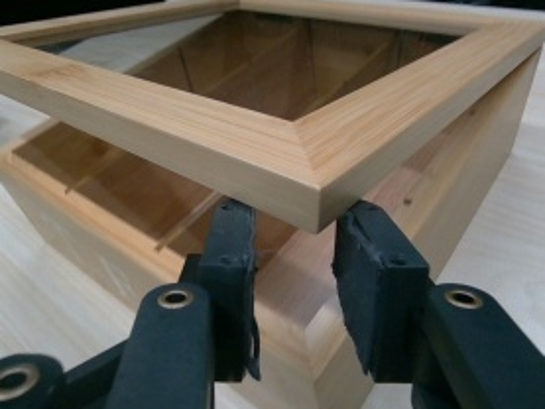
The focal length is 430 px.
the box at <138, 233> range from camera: 17.1 cm
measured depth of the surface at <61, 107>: 15.7 cm
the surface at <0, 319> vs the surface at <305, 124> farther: The surface at <0, 319>
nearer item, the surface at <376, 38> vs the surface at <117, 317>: The surface at <117, 317>
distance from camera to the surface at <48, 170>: 25.9 cm
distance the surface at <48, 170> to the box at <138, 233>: 12.6 cm
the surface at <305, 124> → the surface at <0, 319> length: 23.8 cm
